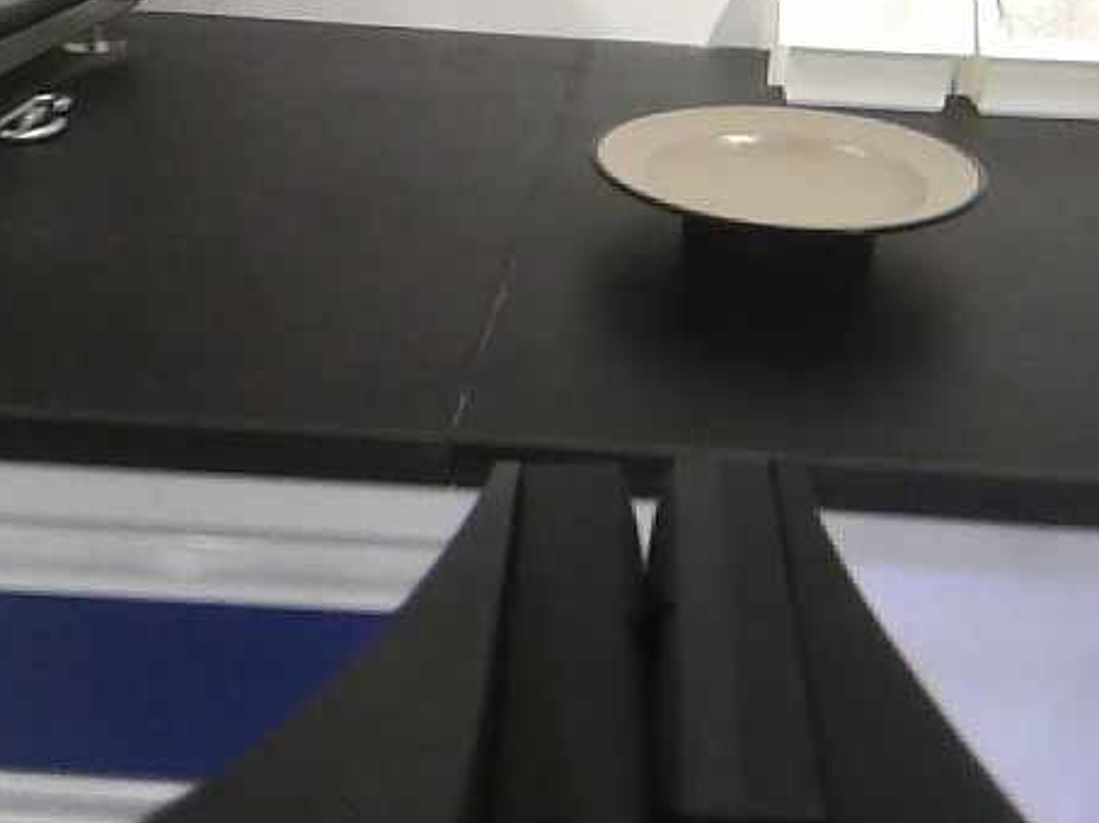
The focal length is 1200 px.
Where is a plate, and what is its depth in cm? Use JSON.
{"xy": [802, 170], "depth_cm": 73.1}
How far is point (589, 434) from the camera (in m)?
0.500
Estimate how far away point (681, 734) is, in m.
0.080
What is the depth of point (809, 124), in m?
0.771
